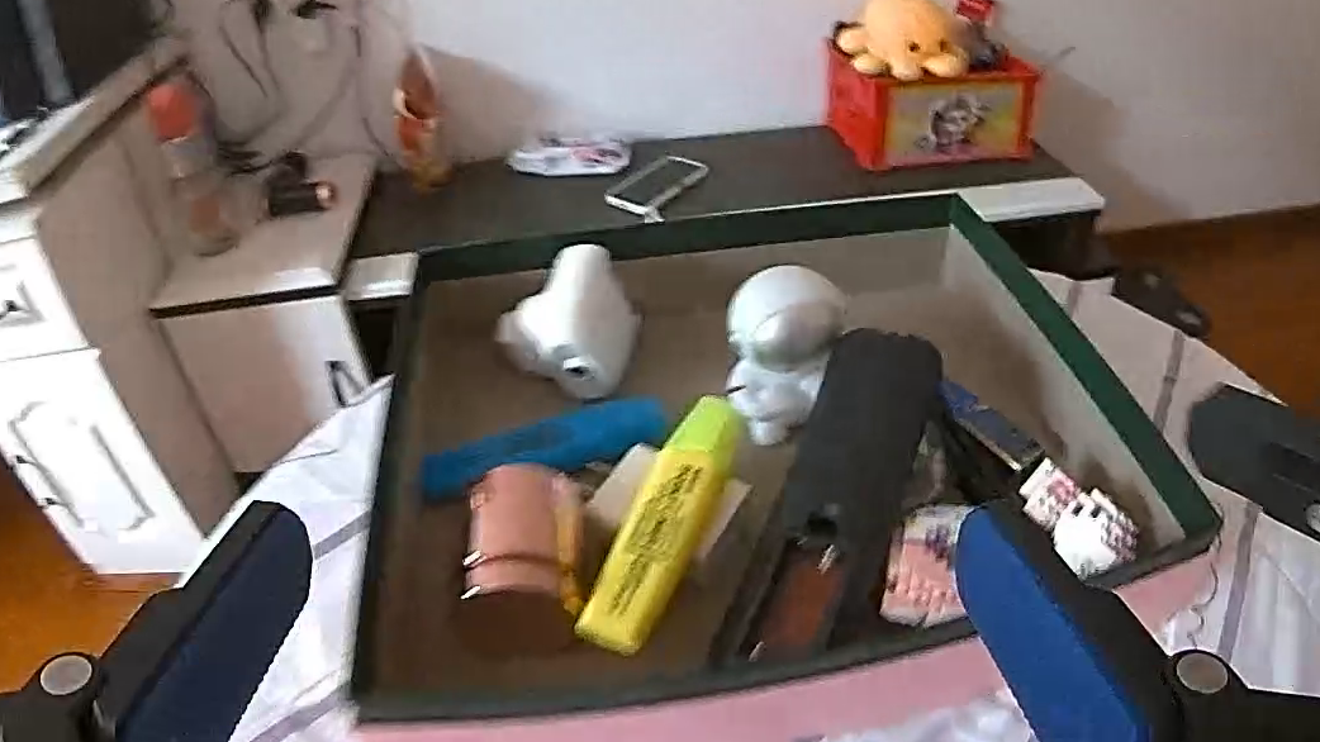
Input: What's the white toy at (570, 332)'s width?
a) 0.05 meters
b) 0.09 meters
Output: a) 0.05 meters
Input: I'd like the distance from the camera to the yellow marker.
a) 0.08 meters
b) 0.17 meters
c) 0.12 meters
d) 0.25 meters
Output: d) 0.25 meters
Input: Is the white toy at (570, 332) or is the box at (978, 114) the farther one from the camera?
a) the white toy
b) the box
Output: b) the box
